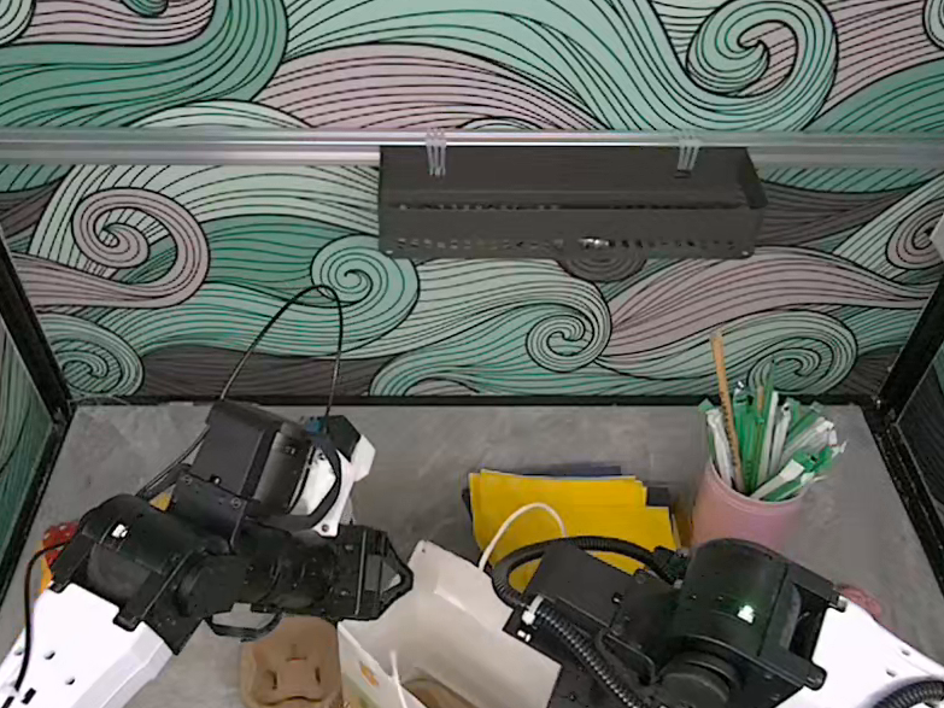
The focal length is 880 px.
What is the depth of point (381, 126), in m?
0.97
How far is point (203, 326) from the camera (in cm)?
117.3
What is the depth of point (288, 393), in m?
1.25
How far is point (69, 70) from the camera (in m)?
0.92
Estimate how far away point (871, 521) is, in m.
1.11
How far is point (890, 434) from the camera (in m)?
1.26
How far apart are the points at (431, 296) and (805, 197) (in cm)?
46.5
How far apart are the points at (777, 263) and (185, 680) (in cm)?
86.9
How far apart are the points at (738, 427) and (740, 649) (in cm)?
58.9
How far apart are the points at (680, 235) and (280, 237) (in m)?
0.48
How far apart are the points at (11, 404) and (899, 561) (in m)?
1.15
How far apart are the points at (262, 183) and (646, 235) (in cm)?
44.7
